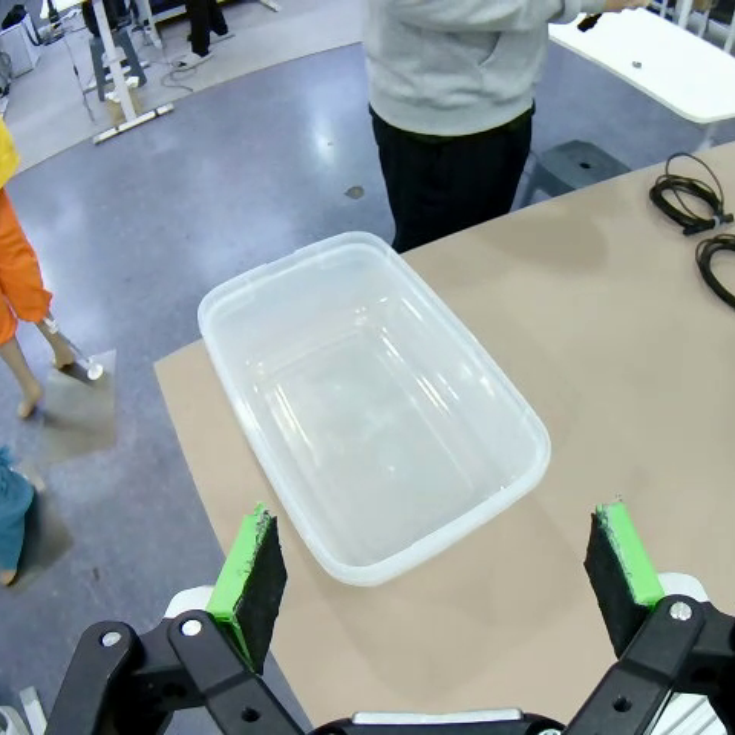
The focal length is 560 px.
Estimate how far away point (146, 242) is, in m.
2.011
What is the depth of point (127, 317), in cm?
179.7
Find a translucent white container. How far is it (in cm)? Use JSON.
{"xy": [392, 437], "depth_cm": 56.5}
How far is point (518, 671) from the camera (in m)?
0.440
